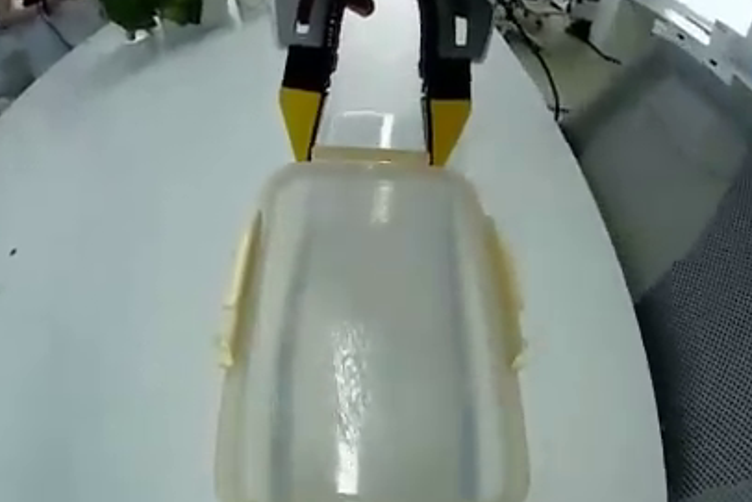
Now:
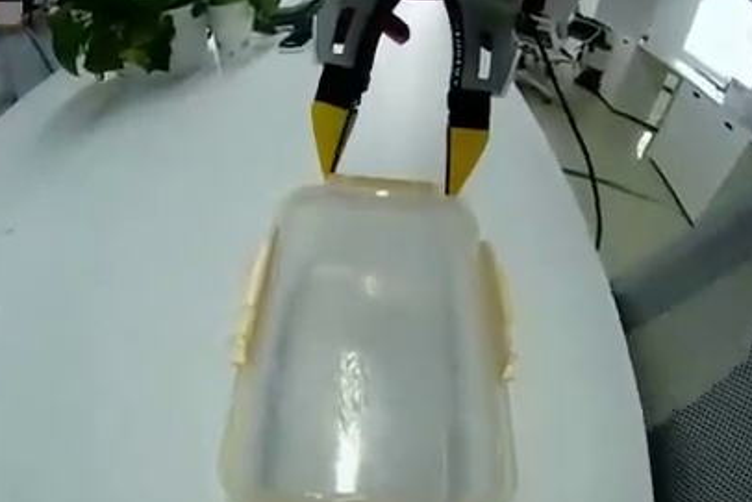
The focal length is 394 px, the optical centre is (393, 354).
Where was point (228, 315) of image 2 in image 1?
[282, 139]
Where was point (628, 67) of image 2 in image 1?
[616, 16]
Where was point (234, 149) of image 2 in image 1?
[269, 64]
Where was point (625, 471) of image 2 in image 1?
[579, 221]
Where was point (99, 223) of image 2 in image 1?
[167, 114]
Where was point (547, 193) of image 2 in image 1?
[508, 79]
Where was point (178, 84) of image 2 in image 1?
[202, 41]
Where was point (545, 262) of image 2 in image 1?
[505, 112]
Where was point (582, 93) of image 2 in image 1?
[573, 42]
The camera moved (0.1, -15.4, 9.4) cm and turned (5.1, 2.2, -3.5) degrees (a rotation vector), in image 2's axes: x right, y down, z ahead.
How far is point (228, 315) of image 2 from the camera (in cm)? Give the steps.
Same point in image 1: (282, 139)
Lens distortion: too large to triangulate
Depth ≈ 23.9 cm
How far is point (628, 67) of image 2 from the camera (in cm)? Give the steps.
Same point in image 1: (616, 16)
Lens distortion: too large to triangulate
Depth ≈ 214.3 cm
